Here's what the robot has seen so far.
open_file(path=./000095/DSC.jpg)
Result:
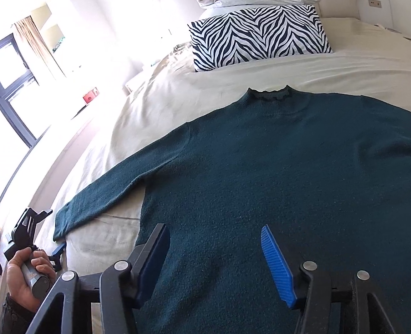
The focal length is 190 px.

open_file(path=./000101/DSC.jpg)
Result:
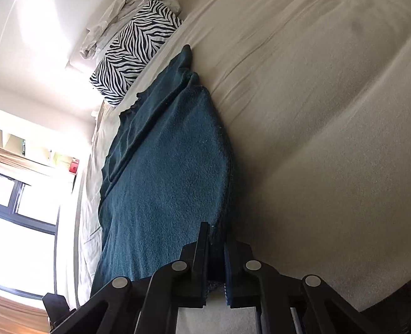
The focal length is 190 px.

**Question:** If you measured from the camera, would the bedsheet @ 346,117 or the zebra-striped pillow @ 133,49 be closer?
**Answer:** bedsheet

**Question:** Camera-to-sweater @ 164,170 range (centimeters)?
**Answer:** 29.8

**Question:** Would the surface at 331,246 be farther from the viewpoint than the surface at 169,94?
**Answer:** no

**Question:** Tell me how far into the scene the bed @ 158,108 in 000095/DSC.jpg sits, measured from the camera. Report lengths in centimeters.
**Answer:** 62.5

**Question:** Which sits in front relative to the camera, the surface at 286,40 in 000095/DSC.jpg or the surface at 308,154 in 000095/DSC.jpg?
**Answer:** surface at 308,154 in 000095/DSC.jpg

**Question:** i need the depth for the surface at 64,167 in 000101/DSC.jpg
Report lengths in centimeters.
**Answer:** 231.6

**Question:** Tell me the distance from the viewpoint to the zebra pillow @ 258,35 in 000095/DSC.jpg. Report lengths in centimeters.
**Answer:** 61.3

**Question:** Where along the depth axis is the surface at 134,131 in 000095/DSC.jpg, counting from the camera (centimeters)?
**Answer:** 57.2

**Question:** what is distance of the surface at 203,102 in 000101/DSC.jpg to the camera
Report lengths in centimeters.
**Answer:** 27.8

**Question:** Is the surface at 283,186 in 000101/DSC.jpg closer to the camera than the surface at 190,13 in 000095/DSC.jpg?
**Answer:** yes

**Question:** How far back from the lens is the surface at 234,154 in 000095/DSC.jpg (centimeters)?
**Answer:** 32.6

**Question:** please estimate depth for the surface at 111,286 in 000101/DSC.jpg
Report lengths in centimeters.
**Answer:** 6.2

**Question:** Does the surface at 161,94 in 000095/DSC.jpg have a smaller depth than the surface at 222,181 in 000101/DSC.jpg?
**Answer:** no

